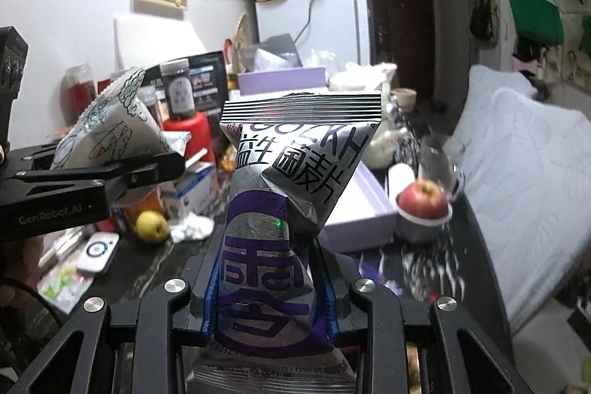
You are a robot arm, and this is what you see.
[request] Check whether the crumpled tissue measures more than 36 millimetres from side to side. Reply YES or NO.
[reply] YES.
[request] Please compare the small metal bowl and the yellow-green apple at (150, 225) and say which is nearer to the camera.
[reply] The small metal bowl.
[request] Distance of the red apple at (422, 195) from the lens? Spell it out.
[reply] Three hundred fifty millimetres.
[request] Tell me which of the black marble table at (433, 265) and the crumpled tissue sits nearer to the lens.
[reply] The black marble table.
